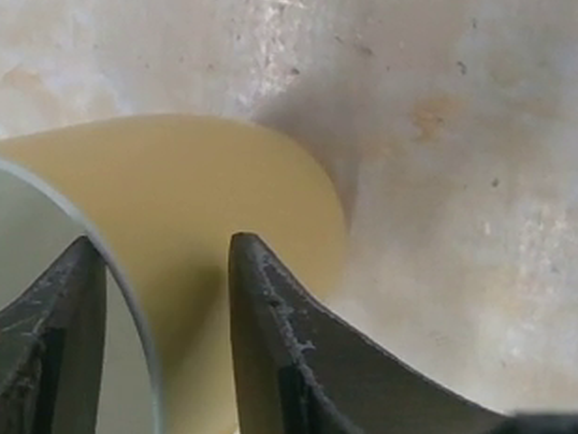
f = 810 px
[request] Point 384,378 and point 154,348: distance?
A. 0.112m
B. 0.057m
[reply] B. 0.057m
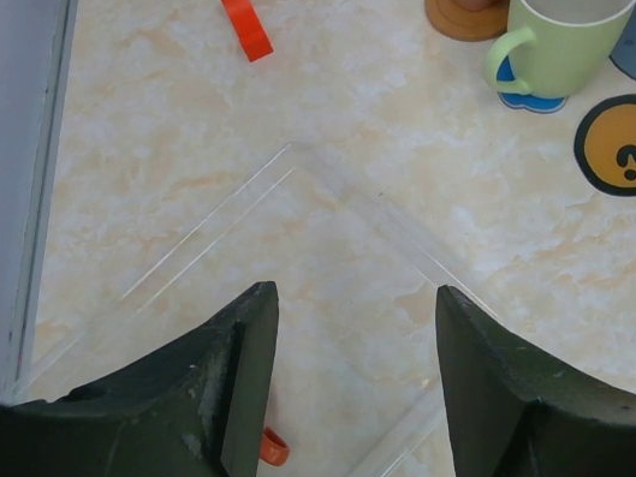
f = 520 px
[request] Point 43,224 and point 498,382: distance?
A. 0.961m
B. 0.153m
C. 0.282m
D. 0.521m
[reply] D. 0.521m
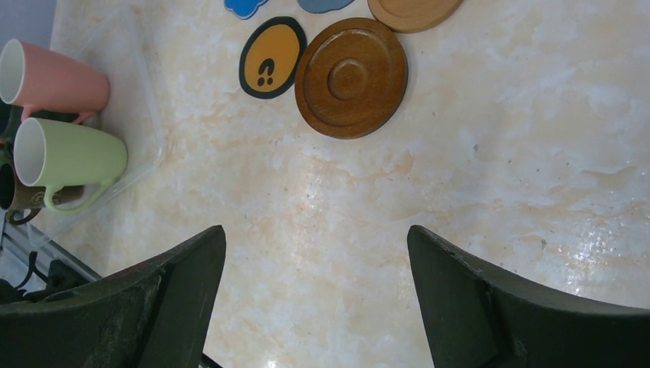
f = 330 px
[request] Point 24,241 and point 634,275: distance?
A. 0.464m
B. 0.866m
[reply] B. 0.866m
